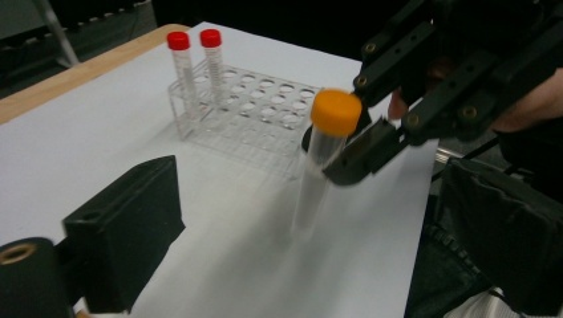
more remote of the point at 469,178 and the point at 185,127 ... the point at 185,127
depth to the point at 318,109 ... 0.122m
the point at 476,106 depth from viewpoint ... 0.121m
